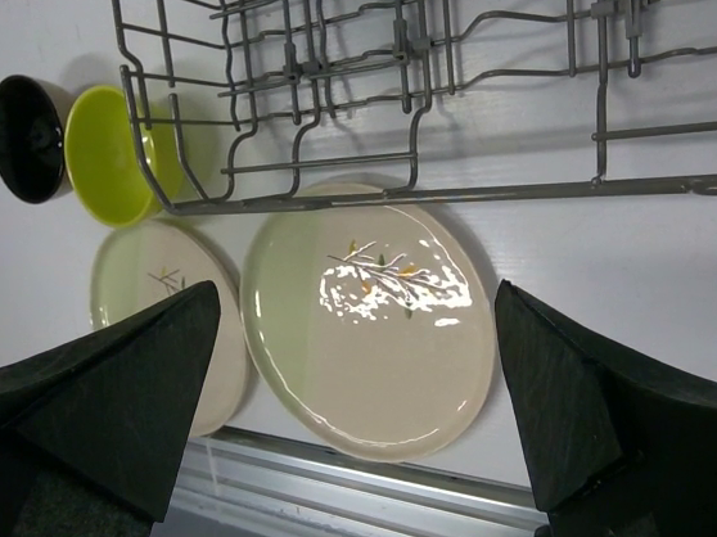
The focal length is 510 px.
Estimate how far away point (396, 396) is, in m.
0.366
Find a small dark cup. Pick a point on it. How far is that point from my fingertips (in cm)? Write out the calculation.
Where the fingertips would meet: pixel (354, 295), depth ≈ 14.9 cm
Small dark cup: pixel (28, 139), depth ≈ 46.7 cm
Ahead = object depth - fingertip depth = 46.7 - 14.9 = 31.8 cm
Right of the fingertips ≈ -31.6 cm
Down from the fingertips ≈ -10.6 cm
Straight-line distance = sqrt(ahead^2 + right^2 + down^2) = sqrt(31.8^2 + (-31.6)^2 + (-10.6)^2) = 46.1 cm
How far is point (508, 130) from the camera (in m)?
0.302
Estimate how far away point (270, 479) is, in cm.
45.0
